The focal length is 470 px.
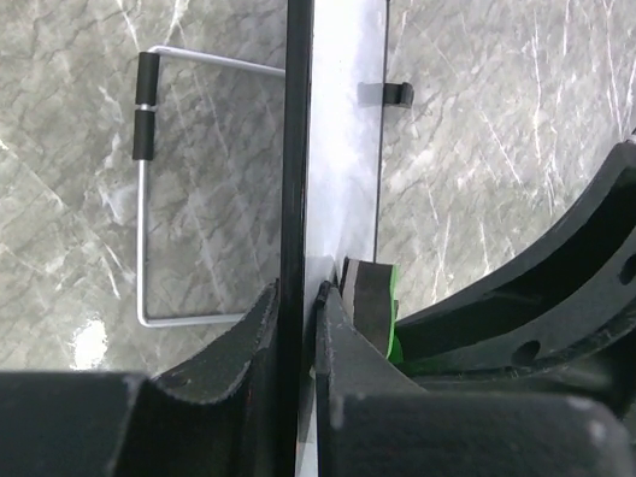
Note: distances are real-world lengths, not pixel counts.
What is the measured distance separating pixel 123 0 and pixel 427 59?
0.21 m

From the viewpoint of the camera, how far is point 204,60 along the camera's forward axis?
0.26 m

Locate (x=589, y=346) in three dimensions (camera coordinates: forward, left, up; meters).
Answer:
(0.102, -0.060, -0.024)

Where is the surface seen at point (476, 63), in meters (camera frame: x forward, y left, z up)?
(0.374, -0.127, 0.140)

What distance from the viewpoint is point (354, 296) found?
0.15 metres

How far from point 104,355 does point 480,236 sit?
30.2 centimetres

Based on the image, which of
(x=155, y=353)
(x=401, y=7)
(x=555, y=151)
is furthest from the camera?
(x=555, y=151)

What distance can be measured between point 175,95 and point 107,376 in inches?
9.82

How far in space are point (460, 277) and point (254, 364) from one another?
33.8 cm

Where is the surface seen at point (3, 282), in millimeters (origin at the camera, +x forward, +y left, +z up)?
(227, 153, -21)

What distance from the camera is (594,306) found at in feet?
0.34

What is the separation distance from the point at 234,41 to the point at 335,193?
0.16 meters

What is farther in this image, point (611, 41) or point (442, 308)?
point (611, 41)

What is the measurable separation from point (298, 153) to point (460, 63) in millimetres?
300

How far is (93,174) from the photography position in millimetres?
242

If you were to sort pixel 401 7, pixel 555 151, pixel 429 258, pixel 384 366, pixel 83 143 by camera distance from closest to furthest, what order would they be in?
pixel 384 366 → pixel 83 143 → pixel 401 7 → pixel 429 258 → pixel 555 151

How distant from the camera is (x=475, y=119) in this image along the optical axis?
15.01 inches

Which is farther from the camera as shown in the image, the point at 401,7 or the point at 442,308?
the point at 401,7

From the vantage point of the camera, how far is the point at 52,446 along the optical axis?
0.100 ft

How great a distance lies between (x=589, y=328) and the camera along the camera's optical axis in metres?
0.10

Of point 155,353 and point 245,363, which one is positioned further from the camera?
point 155,353

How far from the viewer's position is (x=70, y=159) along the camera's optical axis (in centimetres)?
23.6

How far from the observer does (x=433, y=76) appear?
13.87 inches
